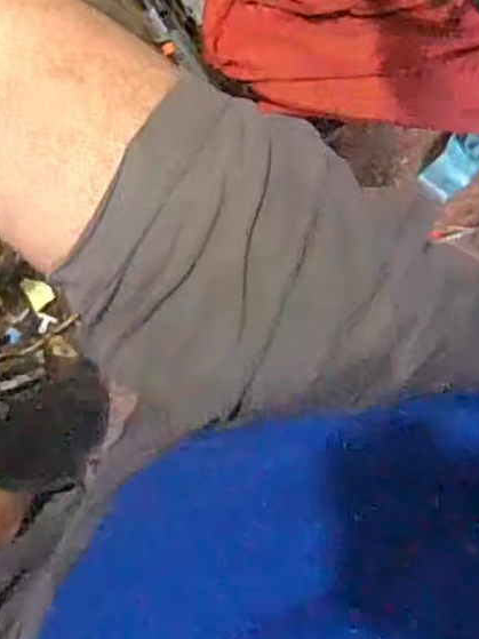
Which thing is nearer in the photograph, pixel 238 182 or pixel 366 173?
pixel 238 182

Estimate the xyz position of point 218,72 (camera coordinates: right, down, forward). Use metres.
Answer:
(-0.017, -0.199, 0.604)

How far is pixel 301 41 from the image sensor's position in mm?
615

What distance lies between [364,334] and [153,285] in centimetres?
10.8

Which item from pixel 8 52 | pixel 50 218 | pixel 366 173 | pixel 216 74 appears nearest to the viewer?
pixel 8 52

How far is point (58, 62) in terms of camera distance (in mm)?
351

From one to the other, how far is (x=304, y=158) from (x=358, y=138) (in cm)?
42.9

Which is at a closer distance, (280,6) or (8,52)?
(8,52)

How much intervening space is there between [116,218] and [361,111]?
323 millimetres

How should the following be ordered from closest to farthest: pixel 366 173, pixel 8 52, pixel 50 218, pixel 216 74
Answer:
pixel 8 52 < pixel 50 218 < pixel 216 74 < pixel 366 173

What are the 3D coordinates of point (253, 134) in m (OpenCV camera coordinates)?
(0.007, -0.095, 0.390)

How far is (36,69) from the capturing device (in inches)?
13.60

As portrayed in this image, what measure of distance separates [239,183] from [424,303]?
112mm

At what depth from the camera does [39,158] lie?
0.356 m

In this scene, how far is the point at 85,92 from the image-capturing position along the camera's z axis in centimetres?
35.3

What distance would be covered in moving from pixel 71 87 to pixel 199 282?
11.2 centimetres

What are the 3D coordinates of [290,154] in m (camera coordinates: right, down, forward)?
(0.027, -0.086, 0.398)

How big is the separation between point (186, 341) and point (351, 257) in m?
0.094

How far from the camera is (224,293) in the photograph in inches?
15.09

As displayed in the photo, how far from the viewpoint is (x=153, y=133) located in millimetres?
363

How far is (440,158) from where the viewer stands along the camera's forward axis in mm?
838

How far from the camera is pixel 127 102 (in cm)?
36.1
